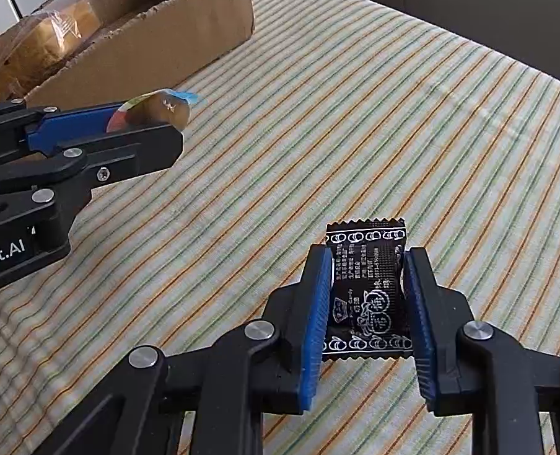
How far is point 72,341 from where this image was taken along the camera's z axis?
6.36 inches

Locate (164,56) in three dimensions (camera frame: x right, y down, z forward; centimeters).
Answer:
(-7.7, -10.2, 21.6)

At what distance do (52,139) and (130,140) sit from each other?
43mm

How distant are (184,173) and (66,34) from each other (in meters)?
0.128

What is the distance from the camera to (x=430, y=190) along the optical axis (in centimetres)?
16.9

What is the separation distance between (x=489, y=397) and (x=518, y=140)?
0.534 feet

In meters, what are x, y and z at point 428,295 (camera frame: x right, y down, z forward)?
(0.037, 0.018, 0.091)

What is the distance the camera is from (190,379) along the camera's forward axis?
77 mm

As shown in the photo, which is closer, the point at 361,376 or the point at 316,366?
the point at 316,366

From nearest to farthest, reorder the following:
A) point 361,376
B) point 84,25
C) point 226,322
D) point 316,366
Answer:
point 316,366, point 361,376, point 226,322, point 84,25

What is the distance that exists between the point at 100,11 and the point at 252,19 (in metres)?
0.174

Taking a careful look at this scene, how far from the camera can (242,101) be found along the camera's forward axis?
0.221m

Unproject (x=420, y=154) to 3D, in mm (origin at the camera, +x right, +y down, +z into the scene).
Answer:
(70, -36, 179)

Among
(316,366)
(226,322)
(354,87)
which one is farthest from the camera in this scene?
(354,87)

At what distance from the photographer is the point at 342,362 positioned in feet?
0.462

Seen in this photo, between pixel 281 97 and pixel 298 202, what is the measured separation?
75 millimetres

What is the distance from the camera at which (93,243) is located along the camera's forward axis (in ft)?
0.614

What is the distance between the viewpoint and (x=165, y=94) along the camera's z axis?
0.147m

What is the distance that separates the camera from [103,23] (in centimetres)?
30.7

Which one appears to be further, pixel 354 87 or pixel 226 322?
pixel 354 87

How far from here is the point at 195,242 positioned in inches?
7.09

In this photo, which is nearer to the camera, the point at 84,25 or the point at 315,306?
the point at 315,306

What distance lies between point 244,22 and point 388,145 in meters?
0.143
